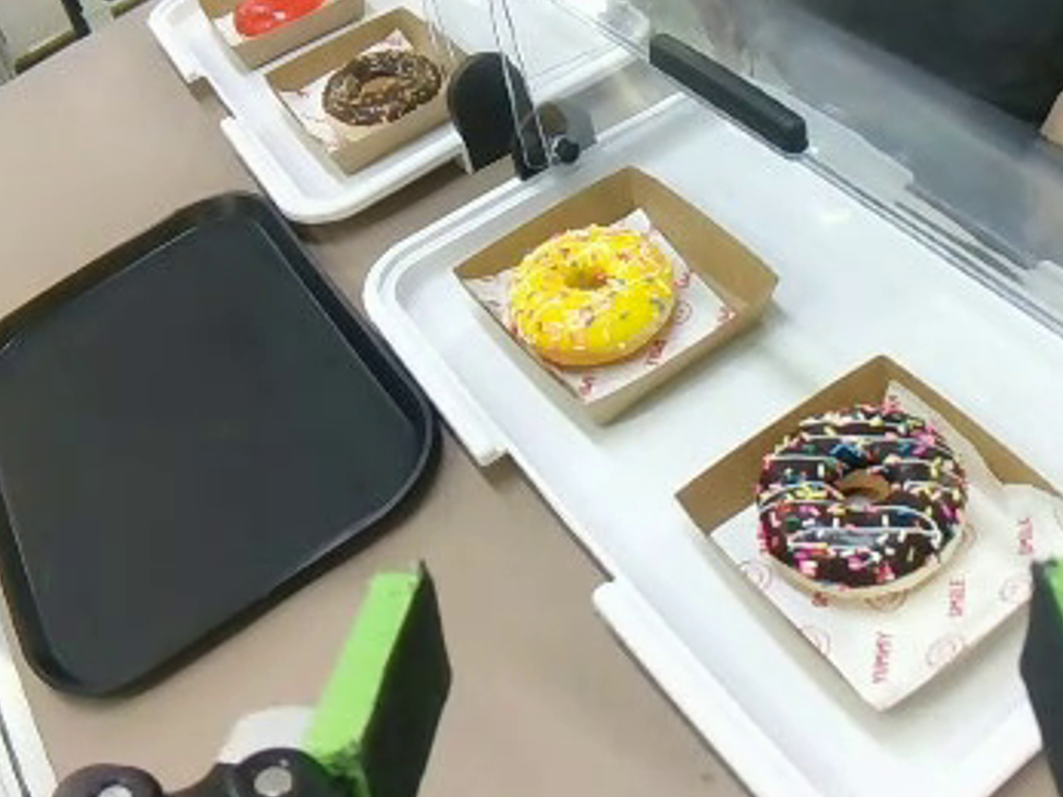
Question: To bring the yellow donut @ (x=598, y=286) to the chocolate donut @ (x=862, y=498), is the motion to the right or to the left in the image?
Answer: Right

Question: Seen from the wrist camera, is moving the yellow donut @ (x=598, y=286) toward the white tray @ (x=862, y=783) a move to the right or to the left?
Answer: Right

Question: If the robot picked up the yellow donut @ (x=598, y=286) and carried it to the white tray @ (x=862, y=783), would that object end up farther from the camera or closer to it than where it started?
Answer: Closer

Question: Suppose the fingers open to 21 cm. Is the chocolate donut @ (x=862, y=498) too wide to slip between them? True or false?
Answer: False

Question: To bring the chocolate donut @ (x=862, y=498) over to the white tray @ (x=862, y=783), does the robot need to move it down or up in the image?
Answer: Down

